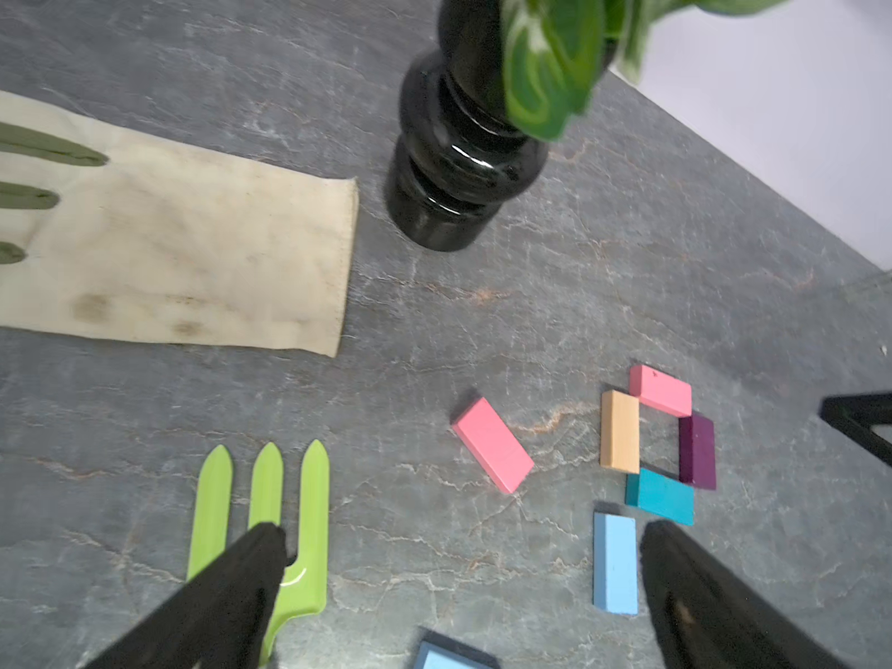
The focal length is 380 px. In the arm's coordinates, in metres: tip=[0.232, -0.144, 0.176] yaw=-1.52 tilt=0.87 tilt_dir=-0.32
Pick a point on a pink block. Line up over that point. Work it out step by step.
Pink block: pixel (489, 440)
Spot straight below the gripper: (351, 495)
Offset right in the picture ≈ 0.090 m
Offset up in the picture ≈ 0.032 m
Picture right, in the arm's axes = (cos(yaw), sin(yaw)) = (cos(-1.52), sin(-1.52)) = (0.051, -0.999)
Picture up, in the arm's axes = (-sin(yaw), cos(yaw)) = (0.999, 0.051)
Move = offset right * picture right + offset up * picture up = 0.090 * (0.051, -0.999) + 0.032 * (0.999, 0.051) = (0.037, -0.088) m
Target = tip + move = (0.232, -0.144) + (0.037, -0.088) = (0.269, -0.232) m
Length of the move = sqrt(0.037^2 + (-0.088)^2) = 0.095 m
Lined up already (within 0.02 m)? 0.095 >= 0.02, so no
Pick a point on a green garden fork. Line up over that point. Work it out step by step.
Green garden fork: pixel (303, 588)
Spot straight below the gripper: (351, 495)
Offset right in the picture ≈ -0.024 m
Offset up in the picture ≈ -0.045 m
Picture right, in the arm's axes = (cos(yaw), sin(yaw)) = (cos(-1.52), sin(-1.52)) = (0.051, -0.999)
Picture up, in the arm's axes = (-sin(yaw), cos(yaw)) = (0.999, 0.051)
Move = offset right * picture right + offset up * picture up = -0.024 * (0.051, -0.999) + (-0.045) * (0.999, 0.051) = (-0.046, 0.022) m
Target = tip + move = (0.232, -0.144) + (-0.046, 0.022) = (0.186, -0.122) m
Length of the move = sqrt((-0.046)^2 + 0.022^2) = 0.051 m
Lined up already (within 0.02 m)? 0.051 >= 0.02, so no
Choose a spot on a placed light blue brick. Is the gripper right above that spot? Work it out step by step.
Placed light blue brick: pixel (615, 528)
Spot straight below the gripper: (351, 495)
Offset right in the picture ≈ 0.196 m
Offset up in the picture ≈ -0.027 m
Picture right, in the arm's axes = (cos(yaw), sin(yaw)) = (cos(-1.52), sin(-1.52)) = (0.051, -0.999)
Picture up, in the arm's axes = (-sin(yaw), cos(yaw)) = (0.999, 0.051)
Move = offset right * picture right + offset up * picture up = 0.196 * (0.051, -0.999) + (-0.027) * (0.999, 0.051) = (-0.017, -0.197) m
Target = tip + move = (0.232, -0.144) + (-0.017, -0.197) = (0.215, -0.341) m
Length of the move = sqrt((-0.017)^2 + (-0.197)^2) = 0.198 m
Lined up (within 0.02 m)? 0.198 >= 0.02, so no
